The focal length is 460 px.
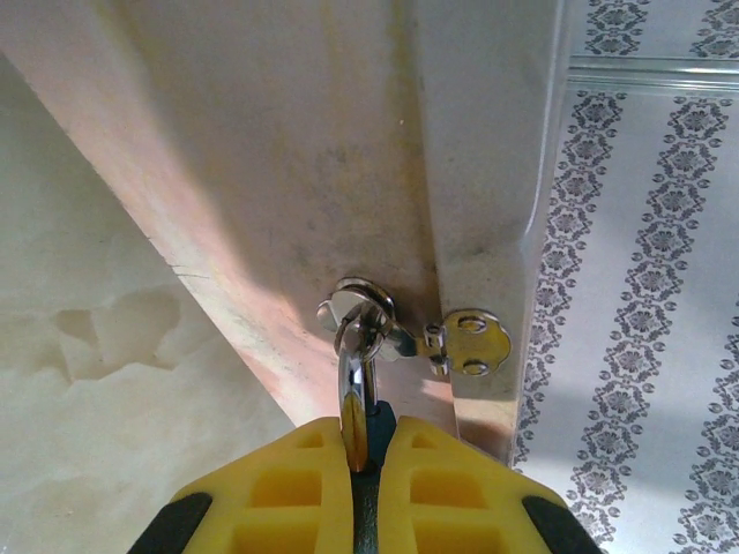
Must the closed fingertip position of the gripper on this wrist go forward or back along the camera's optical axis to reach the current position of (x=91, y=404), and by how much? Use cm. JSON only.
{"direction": "forward", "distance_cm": 3.4}

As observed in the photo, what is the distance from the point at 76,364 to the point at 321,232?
0.089m

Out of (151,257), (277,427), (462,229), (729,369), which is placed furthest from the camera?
(729,369)

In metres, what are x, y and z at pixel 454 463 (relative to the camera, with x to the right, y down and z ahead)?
(0.015, 0.029, 0.073)

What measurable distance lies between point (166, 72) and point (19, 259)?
70mm

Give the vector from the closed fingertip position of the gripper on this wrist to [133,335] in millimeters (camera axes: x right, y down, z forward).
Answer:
(-69, -18, 42)

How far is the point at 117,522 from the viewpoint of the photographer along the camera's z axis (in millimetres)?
147

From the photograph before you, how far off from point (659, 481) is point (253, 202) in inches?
29.05

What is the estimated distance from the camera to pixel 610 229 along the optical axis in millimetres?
676

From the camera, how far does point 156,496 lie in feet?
0.525

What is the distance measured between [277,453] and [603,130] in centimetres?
77.7

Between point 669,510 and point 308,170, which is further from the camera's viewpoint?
point 669,510

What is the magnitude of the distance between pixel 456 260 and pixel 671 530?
2.437 feet

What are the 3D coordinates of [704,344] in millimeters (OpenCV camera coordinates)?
(466, 87, 610)

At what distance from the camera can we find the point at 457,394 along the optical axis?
0.333 feet

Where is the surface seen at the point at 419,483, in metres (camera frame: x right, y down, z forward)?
(0.009, 0.032, 0.071)

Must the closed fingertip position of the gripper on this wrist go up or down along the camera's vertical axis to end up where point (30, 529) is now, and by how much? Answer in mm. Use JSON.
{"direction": "down", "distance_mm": 33}

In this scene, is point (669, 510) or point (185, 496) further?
point (669, 510)

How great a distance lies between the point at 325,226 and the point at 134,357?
9.5 cm

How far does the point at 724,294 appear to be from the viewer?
1.996 feet

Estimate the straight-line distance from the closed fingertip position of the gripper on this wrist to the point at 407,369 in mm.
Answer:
22

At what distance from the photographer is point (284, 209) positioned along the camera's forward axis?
74mm

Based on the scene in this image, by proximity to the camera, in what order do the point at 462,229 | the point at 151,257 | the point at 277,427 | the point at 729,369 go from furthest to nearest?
1. the point at 729,369
2. the point at 277,427
3. the point at 151,257
4. the point at 462,229

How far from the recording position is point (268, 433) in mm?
217

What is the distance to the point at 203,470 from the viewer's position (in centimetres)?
18.0

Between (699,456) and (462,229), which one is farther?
(699,456)

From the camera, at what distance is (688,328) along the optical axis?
2.034ft
